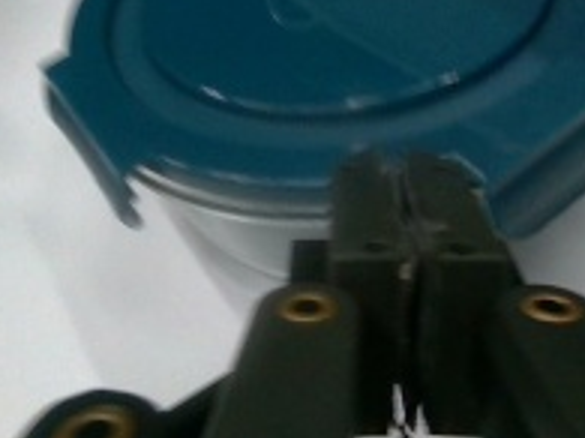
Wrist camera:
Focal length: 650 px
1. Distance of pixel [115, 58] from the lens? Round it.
about 6 in
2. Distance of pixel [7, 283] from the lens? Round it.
about 8 in
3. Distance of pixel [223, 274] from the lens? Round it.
about 8 in
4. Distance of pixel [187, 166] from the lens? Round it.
about 5 in
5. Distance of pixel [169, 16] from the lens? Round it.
about 7 in
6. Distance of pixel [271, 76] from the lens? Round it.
about 6 in
